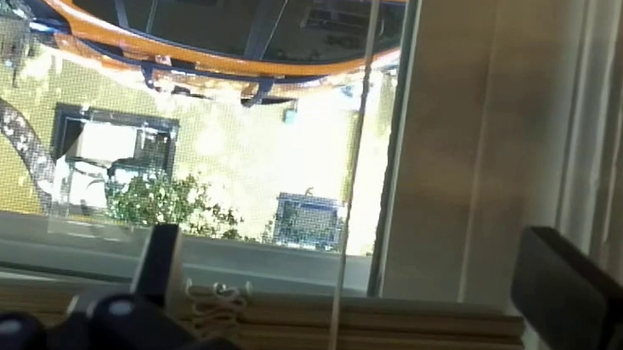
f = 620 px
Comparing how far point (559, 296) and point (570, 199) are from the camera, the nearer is point (559, 296).
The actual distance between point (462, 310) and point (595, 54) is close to 11.8 cm.
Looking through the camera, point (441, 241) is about 29.2 cm away.
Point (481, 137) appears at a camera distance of 29.4 cm.
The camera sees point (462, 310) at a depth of 26.4 cm.
